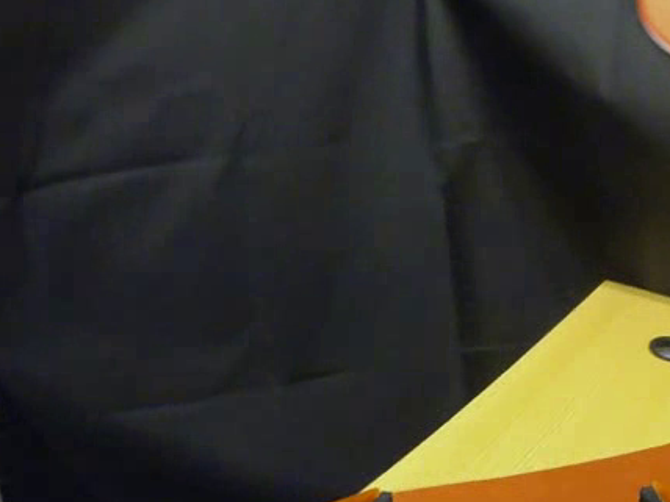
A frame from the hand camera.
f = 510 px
What's the distance to the point at <368, 260> from the camera position? Round it. Answer: Seen from the camera, the point at <368, 260> lies at a depth of 65 cm.
What's the distance to the point at <587, 157> from the camera position? Round it. Answer: Seen from the camera, the point at <587, 157> lies at a depth of 53 cm.
What's the distance to the point at <345, 421> from the camera position? Round it. Answer: Seen from the camera, the point at <345, 421> lies at a depth of 72 cm.
What's the distance to the point at <543, 421> from the camera position? Round it. Answer: Seen from the camera, the point at <543, 421> lies at a depth of 37 cm.
What's the distance to the point at <290, 60> from the camera position? Round it. Answer: Seen from the camera, the point at <290, 60> lies at a depth of 55 cm.
What's the distance to the point at <396, 160> from the camera position? Round it. Answer: Seen from the camera, the point at <396, 160> lies at a depth of 61 cm.
Is the gap between the camera and the point at <429, 93> smaller than 40 cm? Answer: No.
